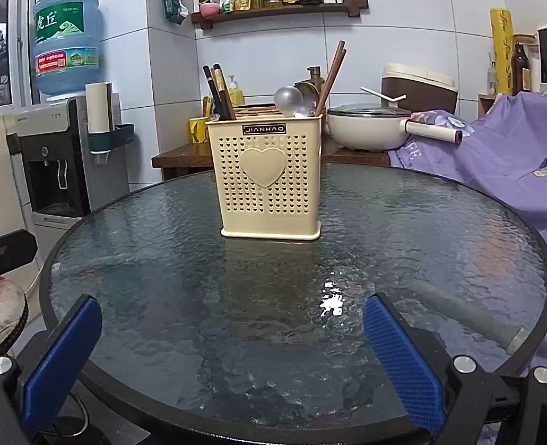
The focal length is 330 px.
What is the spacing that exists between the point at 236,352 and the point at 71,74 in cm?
112.3

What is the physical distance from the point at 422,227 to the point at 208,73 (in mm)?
383

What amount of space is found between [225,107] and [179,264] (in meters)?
0.22

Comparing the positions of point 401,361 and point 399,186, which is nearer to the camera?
point 401,361

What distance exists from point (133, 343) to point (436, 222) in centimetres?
44.1

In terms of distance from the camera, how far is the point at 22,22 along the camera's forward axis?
0.85m

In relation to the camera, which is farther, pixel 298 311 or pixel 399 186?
pixel 399 186

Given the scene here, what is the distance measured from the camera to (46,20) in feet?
2.52

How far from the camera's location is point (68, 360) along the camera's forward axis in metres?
0.07

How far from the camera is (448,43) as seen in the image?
1.11 metres

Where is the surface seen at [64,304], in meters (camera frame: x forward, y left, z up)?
(0.292, 0.220, -0.093)

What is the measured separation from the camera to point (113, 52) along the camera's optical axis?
102.6cm

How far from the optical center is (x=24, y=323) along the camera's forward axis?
1.474 feet

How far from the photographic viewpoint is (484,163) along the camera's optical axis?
0.74 meters

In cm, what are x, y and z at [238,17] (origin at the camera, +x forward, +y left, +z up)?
(121.2, 12.8, 88.5)

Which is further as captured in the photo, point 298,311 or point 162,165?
point 162,165

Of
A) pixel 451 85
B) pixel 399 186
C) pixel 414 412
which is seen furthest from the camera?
pixel 451 85

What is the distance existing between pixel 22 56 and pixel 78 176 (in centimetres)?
63.8

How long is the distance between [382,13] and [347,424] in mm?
1448

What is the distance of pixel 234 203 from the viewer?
1.424 ft

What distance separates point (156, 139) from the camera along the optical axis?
3.701ft

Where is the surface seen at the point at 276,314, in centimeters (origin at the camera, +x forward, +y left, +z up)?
(29.5, -0.4, -8.4)

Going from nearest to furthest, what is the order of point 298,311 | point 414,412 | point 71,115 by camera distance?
point 414,412 → point 298,311 → point 71,115
